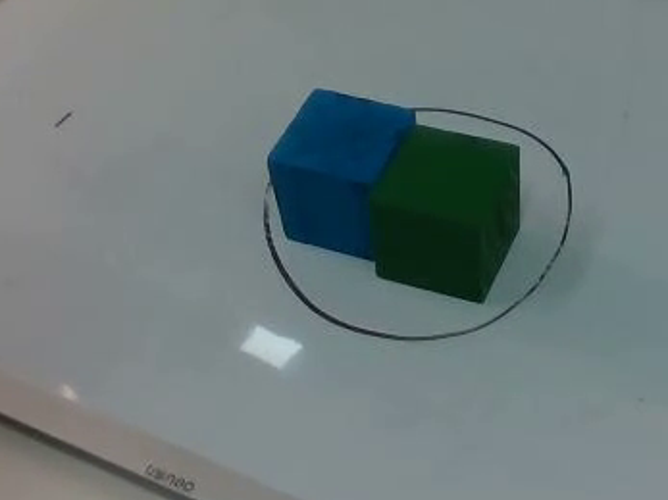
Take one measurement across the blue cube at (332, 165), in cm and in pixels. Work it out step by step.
True size: about 6.6 cm
Edge pixels: (307, 243), (355, 99)
Apparent size = sqrt((355 - 307)^2 + (243 - 99)^2) = 152 px
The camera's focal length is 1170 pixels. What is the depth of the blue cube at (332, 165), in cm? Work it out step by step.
Distance = focal length * true size / apparent size = 1170 * 6.6 / 152 = 50.8 cm
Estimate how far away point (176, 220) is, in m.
0.54
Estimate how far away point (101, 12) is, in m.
0.65
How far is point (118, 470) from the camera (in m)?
0.45
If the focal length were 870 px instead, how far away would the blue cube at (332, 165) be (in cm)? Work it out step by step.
Distance = focal length * true size / apparent size = 870 * 6.6 / 152 = 37.8 cm
